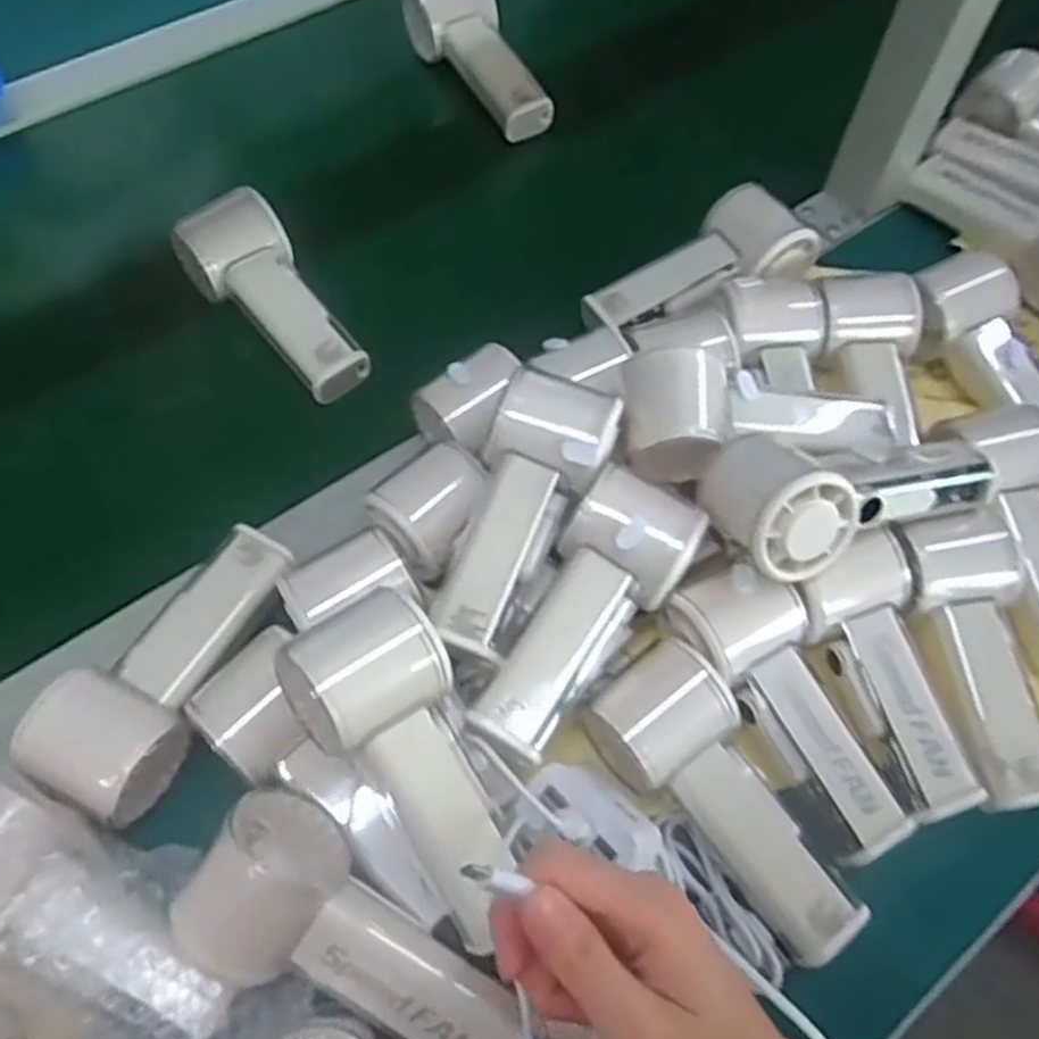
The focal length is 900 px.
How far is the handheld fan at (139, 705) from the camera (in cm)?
44.1
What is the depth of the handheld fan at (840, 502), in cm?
46.4
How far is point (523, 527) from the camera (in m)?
0.423
